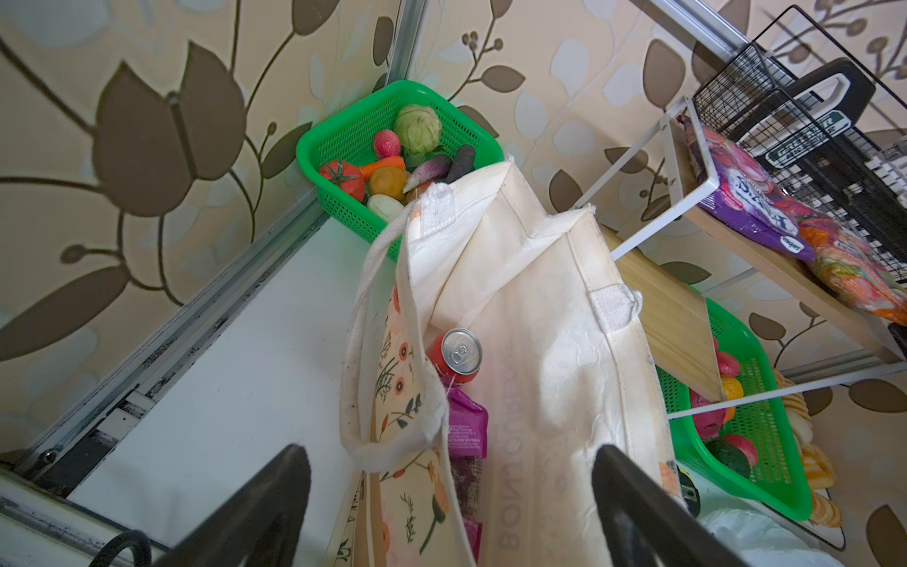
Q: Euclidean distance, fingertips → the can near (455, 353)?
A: 11.0 inches.
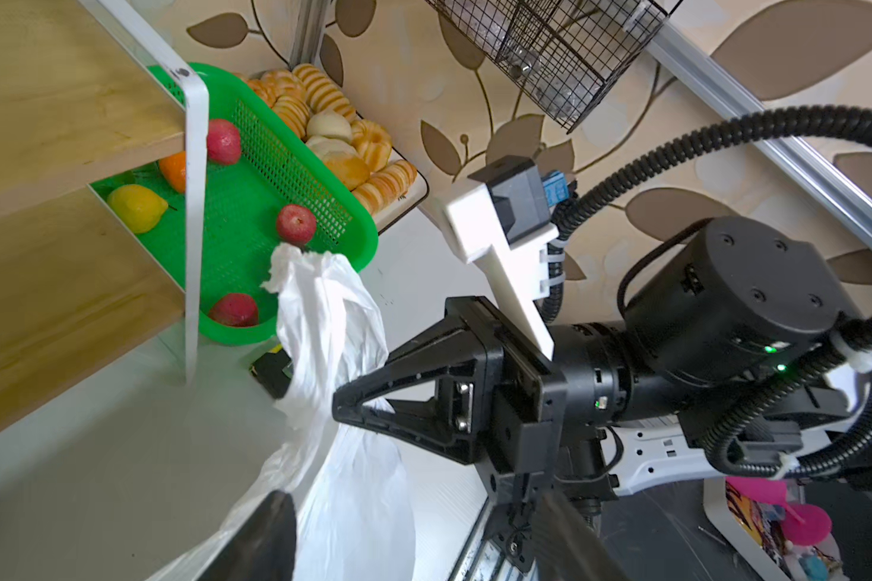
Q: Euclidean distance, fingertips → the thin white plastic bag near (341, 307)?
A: 4.6 inches.
